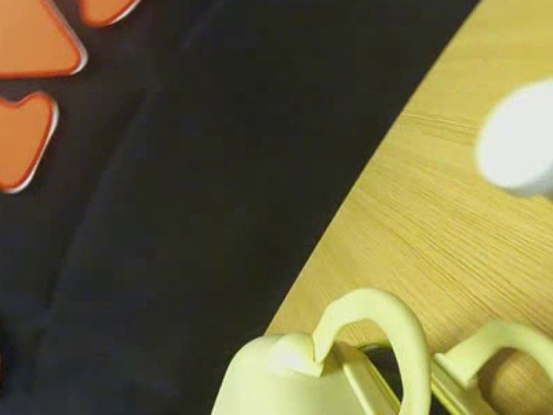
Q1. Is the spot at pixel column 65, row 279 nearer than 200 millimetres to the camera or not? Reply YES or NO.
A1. NO

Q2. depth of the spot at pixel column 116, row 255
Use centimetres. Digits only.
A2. 56.3

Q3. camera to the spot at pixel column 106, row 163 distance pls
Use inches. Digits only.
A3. 20.3

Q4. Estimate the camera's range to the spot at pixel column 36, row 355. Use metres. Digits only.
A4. 0.553

